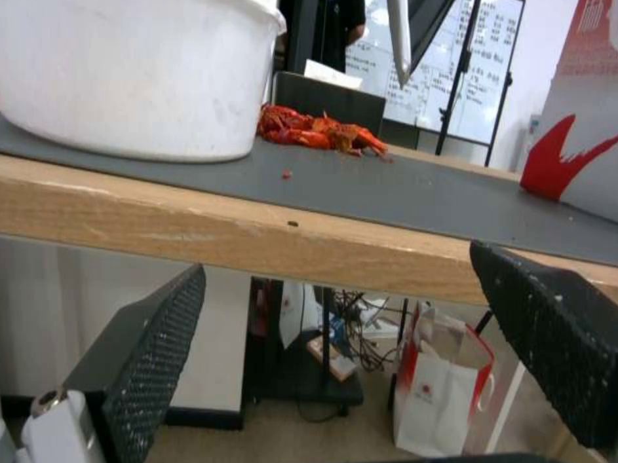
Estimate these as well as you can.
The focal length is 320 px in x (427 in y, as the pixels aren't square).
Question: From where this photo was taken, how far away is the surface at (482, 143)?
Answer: approx. 269.0 cm

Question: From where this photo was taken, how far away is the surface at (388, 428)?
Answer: approx. 113.2 cm

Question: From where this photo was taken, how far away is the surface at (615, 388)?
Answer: approx. 6.4 cm

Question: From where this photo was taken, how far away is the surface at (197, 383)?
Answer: approx. 96.6 cm

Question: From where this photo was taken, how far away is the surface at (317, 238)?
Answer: approx. 18.0 cm

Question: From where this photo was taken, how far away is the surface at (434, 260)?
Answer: approx. 18.8 cm

